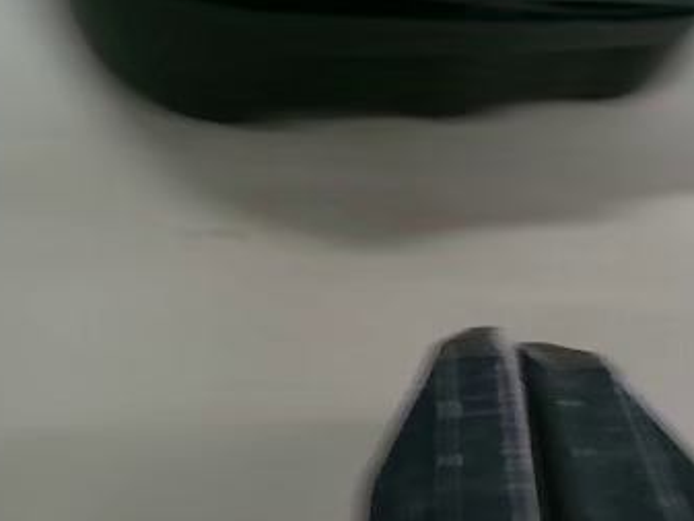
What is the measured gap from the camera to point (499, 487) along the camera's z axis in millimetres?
66

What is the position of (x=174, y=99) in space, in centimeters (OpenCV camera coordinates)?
(-2.9, -2.7, 14.5)

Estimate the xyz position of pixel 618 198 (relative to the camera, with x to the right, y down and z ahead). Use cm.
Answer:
(5.1, -1.2, 15.0)

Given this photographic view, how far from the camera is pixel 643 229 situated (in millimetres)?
146

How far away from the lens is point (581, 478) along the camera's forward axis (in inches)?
2.57

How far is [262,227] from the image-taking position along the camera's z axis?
0.434ft

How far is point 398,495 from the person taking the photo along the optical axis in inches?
2.64

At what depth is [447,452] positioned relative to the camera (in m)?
0.070

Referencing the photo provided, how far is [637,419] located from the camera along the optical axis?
2.87 inches

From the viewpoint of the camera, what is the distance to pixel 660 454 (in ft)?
0.226

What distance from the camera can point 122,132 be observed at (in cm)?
14.1
